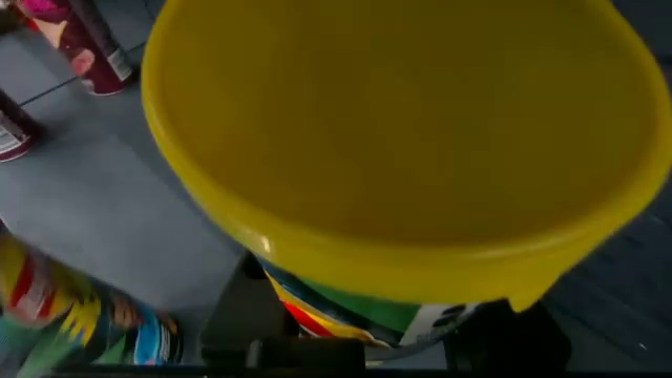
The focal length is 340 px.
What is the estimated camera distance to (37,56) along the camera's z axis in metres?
0.51

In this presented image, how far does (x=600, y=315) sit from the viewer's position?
262 millimetres

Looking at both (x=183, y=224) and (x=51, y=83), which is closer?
(x=183, y=224)

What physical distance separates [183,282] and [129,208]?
4.29 inches

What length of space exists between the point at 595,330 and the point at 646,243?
4.48 inches

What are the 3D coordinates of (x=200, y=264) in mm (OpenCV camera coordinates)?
(-123, 69, 315)

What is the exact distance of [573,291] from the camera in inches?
10.48

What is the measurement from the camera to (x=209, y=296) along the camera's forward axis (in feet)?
0.98

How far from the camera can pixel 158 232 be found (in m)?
0.34

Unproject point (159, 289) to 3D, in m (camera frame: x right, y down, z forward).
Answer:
(-0.153, 0.088, 0.302)

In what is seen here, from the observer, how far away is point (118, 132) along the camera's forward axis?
415 mm

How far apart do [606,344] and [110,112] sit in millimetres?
567

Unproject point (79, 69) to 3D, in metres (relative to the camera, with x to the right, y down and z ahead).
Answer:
(-0.307, -0.144, 0.415)

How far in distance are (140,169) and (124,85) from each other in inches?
5.76

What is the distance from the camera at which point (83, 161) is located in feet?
1.27

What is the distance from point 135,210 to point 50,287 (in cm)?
24.1

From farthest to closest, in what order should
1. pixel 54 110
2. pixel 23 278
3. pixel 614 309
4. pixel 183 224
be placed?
1. pixel 54 110
2. pixel 183 224
3. pixel 614 309
4. pixel 23 278

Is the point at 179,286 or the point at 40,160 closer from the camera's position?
the point at 179,286

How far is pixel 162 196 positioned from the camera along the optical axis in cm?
35.9

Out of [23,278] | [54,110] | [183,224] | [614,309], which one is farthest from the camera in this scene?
[54,110]

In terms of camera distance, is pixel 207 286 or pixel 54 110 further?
pixel 54 110

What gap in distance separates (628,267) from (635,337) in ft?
0.25

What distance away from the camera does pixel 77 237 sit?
1.087 feet
